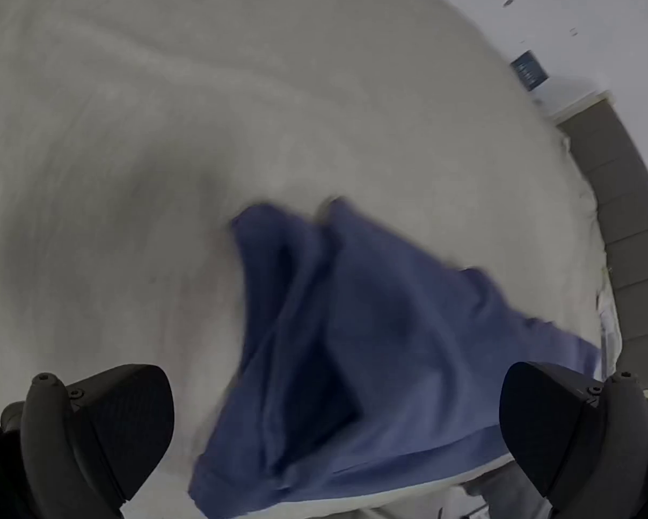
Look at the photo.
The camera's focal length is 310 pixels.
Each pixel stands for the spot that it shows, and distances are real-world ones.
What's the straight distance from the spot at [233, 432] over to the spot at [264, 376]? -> ~3.1 cm
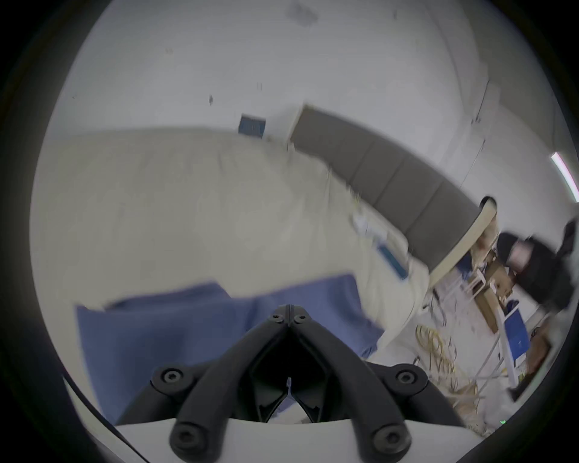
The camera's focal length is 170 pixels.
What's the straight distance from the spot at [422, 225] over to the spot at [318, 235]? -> ~38.1 cm
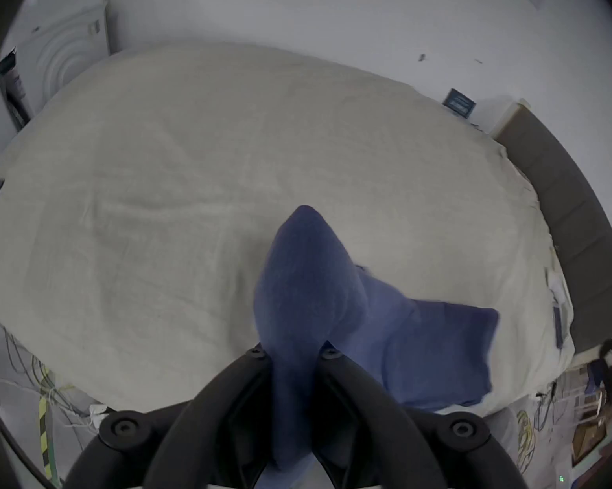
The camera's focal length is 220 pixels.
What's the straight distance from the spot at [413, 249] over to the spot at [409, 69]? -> ~99.1 cm
